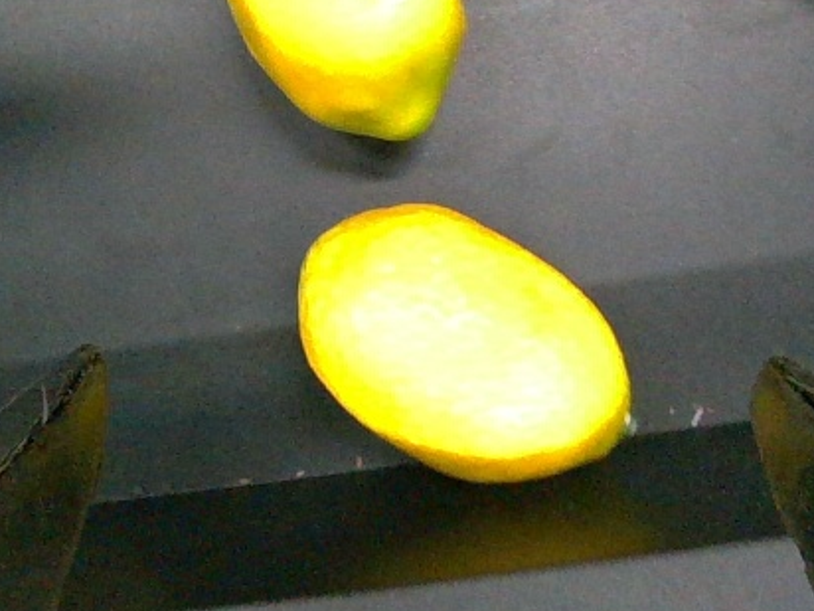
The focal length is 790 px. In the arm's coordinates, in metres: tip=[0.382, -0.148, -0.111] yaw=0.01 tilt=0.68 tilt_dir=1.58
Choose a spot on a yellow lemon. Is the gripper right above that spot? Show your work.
Yellow lemon: at (463, 343)
Going straight down, the gripper lands at: (397, 357)
Gap right in the image ≈ 0.014 m
Gap up in the image ≈ 0.004 m
Image right, in the arm's axes = (cos(yaw), sin(yaw)) = (cos(0.01), sin(0.01)) = (1.000, 0.010)
Image up, in the arm's axes = (-sin(yaw), cos(yaw)) = (-0.010, 1.000)
Move = gap right × image right + gap up × image up = 0.014 × (1.000, 0.010) + 0.004 × (-0.010, 1.000) = (0.014, 0.004) m
New position = tip + move = (0.382, -0.148) + (0.014, 0.004) = (0.396, -0.144) m
Distance to move = √(0.014² + 0.004²) = 0.015 m
Lined up (within 0.02 m)? 0.015 < 0.02, so yes
